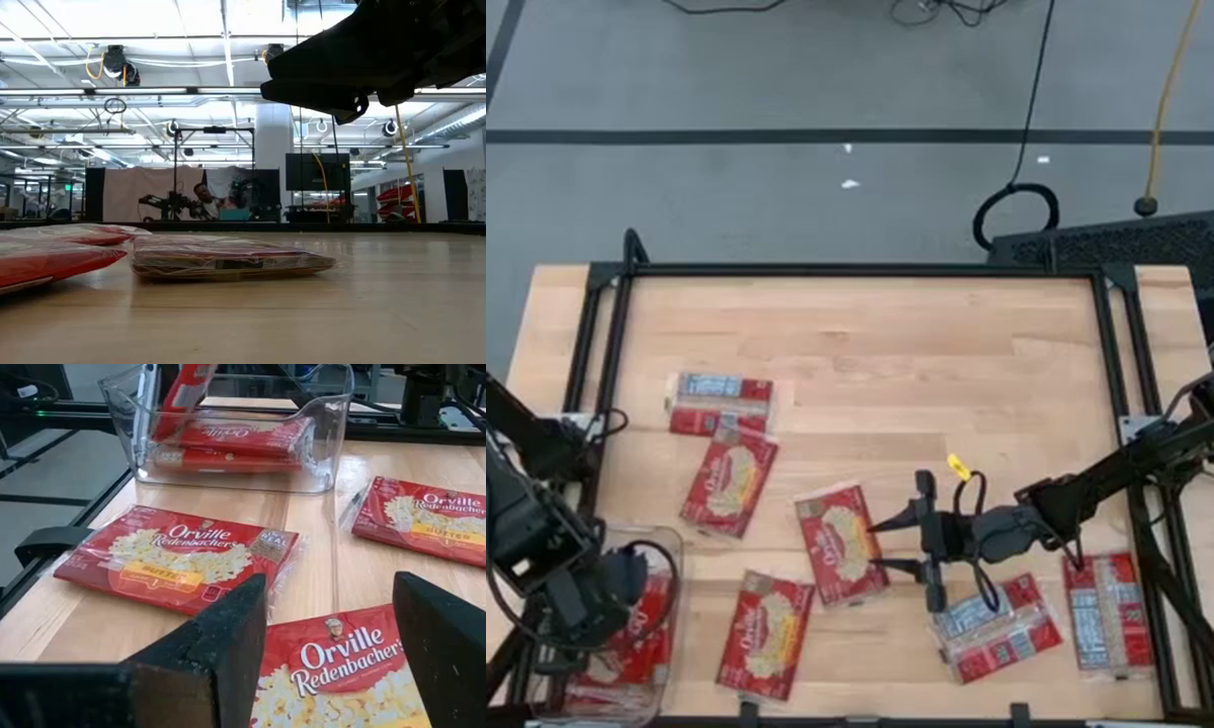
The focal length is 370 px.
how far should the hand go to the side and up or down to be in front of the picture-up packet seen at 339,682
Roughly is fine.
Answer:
1 in to the right and 4 in down
